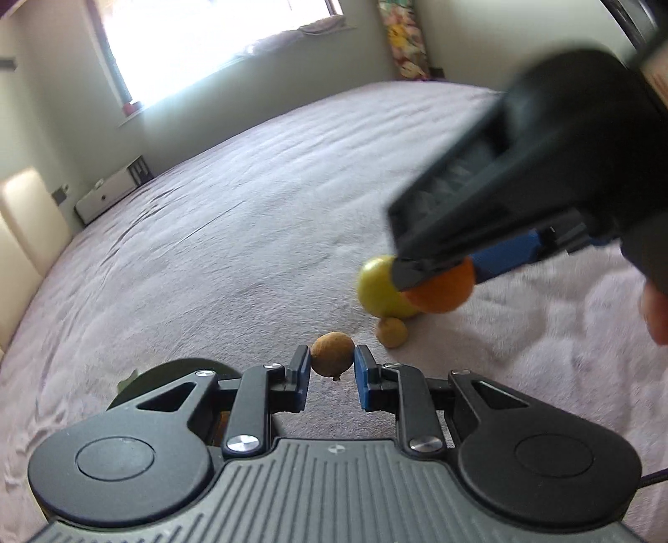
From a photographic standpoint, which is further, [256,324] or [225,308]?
[225,308]

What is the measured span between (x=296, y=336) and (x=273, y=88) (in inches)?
82.61

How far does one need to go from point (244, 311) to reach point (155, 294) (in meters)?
0.224

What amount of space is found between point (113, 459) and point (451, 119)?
819 mm

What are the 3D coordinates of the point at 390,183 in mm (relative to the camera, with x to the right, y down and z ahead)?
(87, -155, 479)

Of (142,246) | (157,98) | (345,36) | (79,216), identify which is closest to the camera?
(142,246)

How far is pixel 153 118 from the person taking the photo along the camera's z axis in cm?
166.0

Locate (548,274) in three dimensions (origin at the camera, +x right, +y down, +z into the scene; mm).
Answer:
(210, -5, 256)

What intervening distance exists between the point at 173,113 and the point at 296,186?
1786 millimetres

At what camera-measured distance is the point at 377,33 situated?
6.051 feet

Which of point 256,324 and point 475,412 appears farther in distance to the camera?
point 256,324

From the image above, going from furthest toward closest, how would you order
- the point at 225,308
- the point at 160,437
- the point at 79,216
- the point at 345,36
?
1. the point at 345,36
2. the point at 79,216
3. the point at 225,308
4. the point at 160,437

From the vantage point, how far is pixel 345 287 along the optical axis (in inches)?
13.22

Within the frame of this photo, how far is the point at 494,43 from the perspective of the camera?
1.299 metres

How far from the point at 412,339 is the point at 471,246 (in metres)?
0.179

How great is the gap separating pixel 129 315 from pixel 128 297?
7.2 centimetres

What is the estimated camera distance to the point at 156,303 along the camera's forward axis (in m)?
0.443

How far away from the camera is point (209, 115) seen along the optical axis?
5.867ft

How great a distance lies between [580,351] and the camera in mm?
194

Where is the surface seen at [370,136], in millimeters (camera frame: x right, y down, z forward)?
(82, -345, 695)

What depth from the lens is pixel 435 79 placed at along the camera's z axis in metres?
1.975

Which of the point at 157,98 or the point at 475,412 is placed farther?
the point at 157,98

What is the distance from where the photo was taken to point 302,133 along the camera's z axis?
90.9 cm
